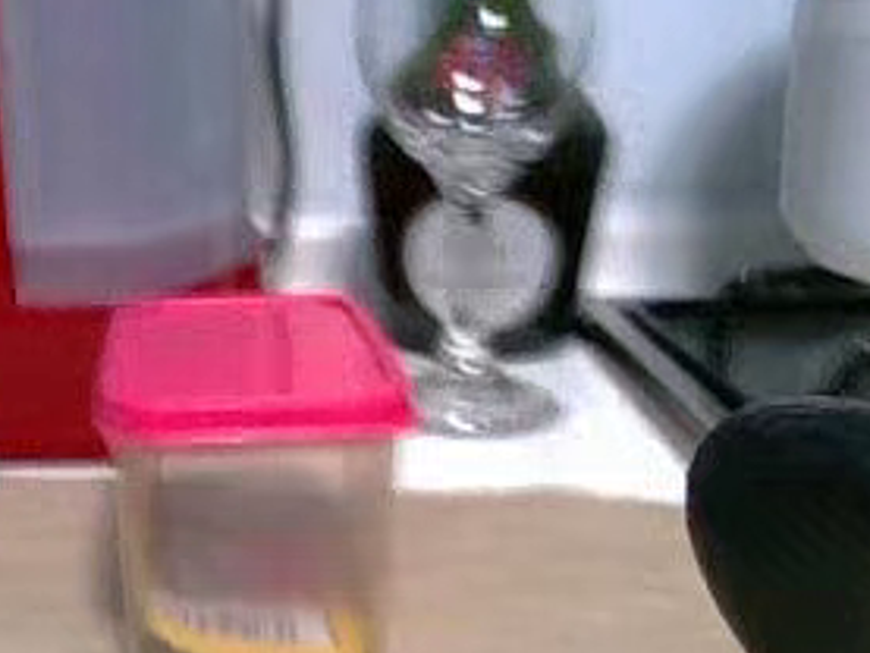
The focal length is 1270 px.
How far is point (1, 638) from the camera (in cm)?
29.5
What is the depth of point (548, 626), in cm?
29.7
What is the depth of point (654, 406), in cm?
45.8
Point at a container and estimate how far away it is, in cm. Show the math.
Pixel: (252, 415)
Opposite edges: (117, 502), (390, 490)
Apparent span = √((390 - 117)² + (502 - 490)²) = 273 px
Physical span ≈ 5.6 cm
Depth = focal length · physical span / apparent span = 1270 · 5.6 / 273 = 26.1 cm
